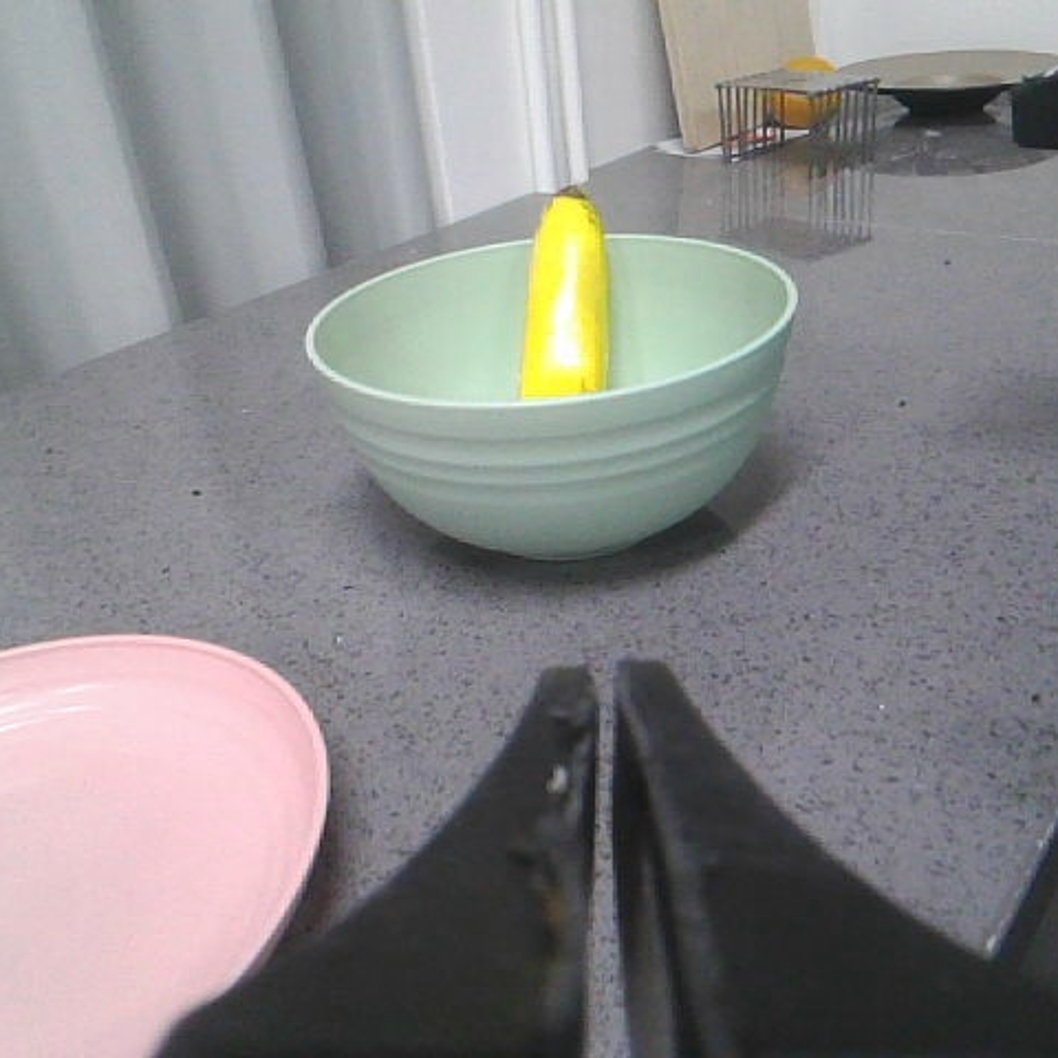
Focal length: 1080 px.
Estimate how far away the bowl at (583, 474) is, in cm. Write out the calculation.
Real size ~ 15.9 cm
Opposite edges: (336, 410), (774, 388)
Apparent size = sqrt((774 - 336)**2 + (410 - 388)**2) = 439 px
Distance = focal length * real size / apparent size = 1080 * 15.9 / 439 = 39.1 cm
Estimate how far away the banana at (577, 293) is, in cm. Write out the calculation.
Real size ~ 3.5 cm
Opposite edges: (530, 293), (607, 293)
Apparent size = 607 - 530 = 77 px
Distance = focal length * real size / apparent size = 1080 * 3.5 / 77 = 49.1 cm
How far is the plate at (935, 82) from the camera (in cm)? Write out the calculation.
Real size ~ 6.8 cm
Opposite edges: (953, 51), (953, 113)
Apparent size = 113 - 51 = 62 px
Distance = focal length * real size / apparent size = 1080 * 6.8 / 62 = 118.5 cm
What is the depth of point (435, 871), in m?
0.072
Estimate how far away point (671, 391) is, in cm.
35.5
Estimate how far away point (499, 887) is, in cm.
7.0
